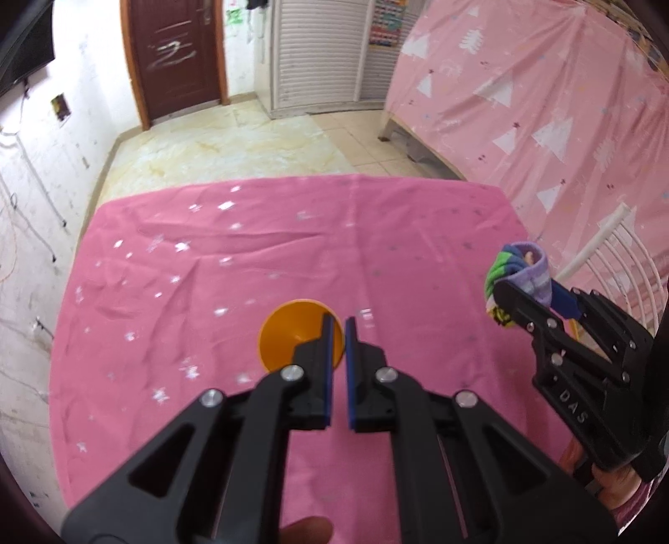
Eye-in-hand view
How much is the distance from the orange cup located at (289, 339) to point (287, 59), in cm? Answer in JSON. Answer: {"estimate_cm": 205}
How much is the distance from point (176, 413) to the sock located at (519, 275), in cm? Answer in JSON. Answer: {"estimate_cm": 25}
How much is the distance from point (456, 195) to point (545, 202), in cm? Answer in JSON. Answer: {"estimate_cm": 98}
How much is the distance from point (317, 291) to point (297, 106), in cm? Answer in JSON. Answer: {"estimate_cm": 211}
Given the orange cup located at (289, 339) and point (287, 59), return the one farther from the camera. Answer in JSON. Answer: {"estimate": "point (287, 59)"}
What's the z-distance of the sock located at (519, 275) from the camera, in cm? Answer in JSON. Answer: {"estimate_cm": 13}
